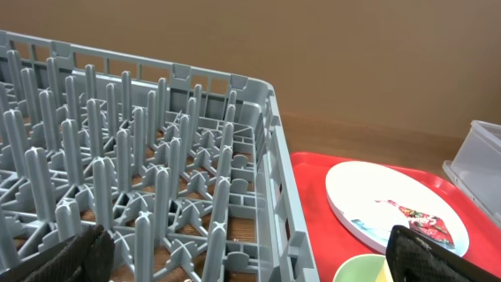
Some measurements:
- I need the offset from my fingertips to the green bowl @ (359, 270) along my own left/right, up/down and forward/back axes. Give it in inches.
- right by 4.0 in, then down by 6.1 in, then forward by 4.5 in
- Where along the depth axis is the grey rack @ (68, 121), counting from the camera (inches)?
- 10.7 in
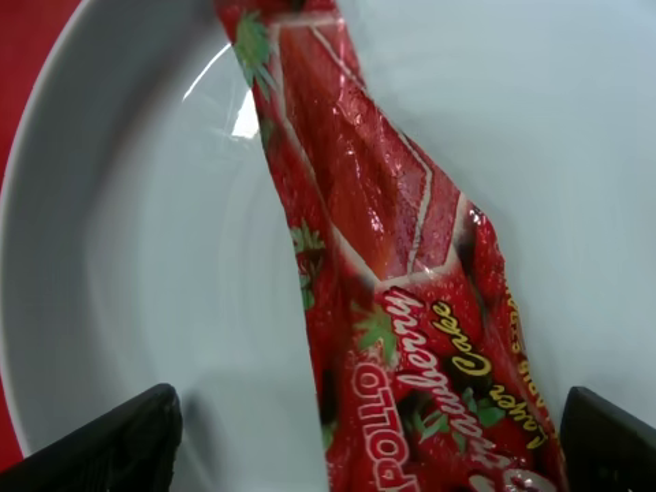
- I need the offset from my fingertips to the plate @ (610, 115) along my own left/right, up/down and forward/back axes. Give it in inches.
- right by 2.2 in, then up by 2.2 in, then forward by 1.4 in
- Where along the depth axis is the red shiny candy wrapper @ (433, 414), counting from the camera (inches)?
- 3.4 in
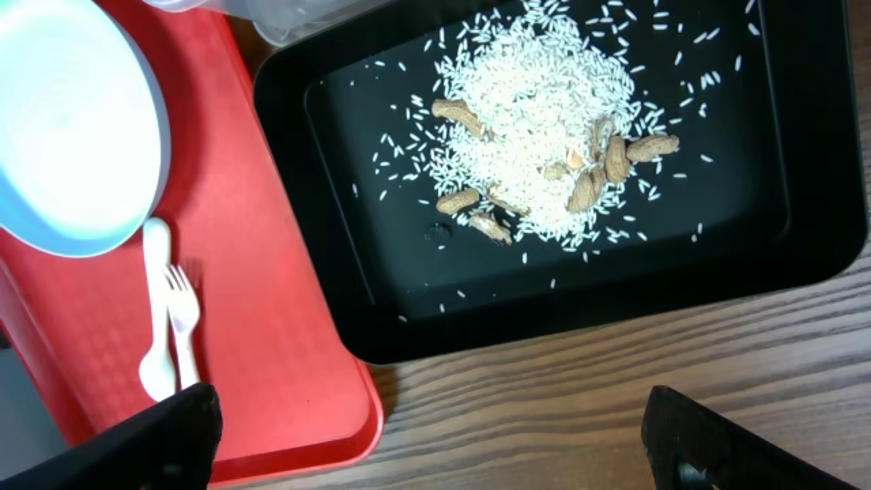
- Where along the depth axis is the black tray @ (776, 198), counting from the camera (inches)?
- 9.1 in
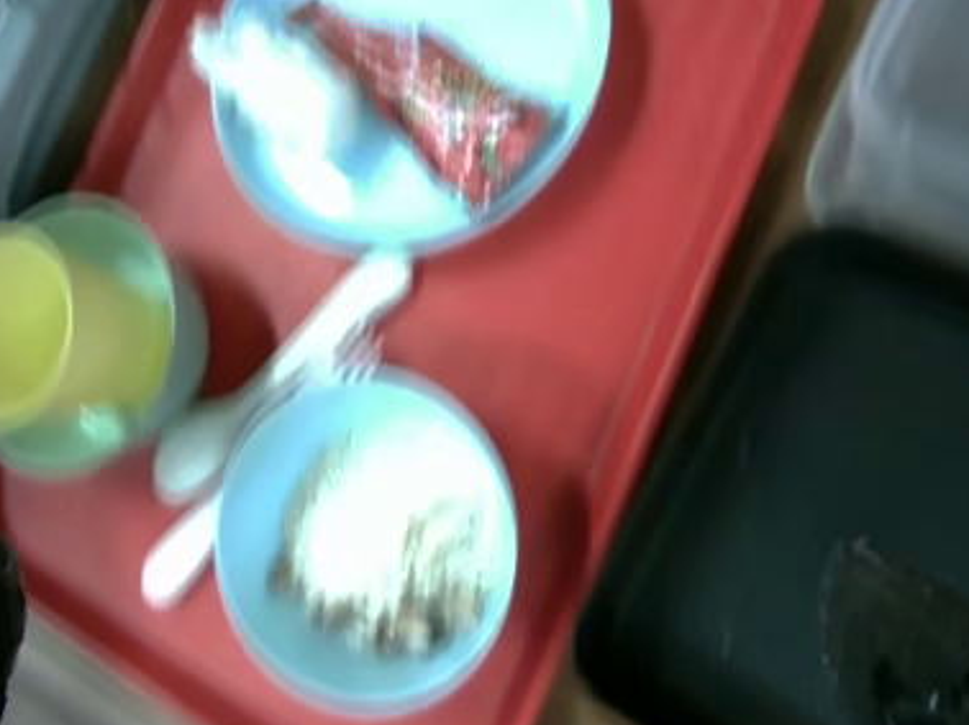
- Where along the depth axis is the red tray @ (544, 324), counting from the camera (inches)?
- 13.4 in
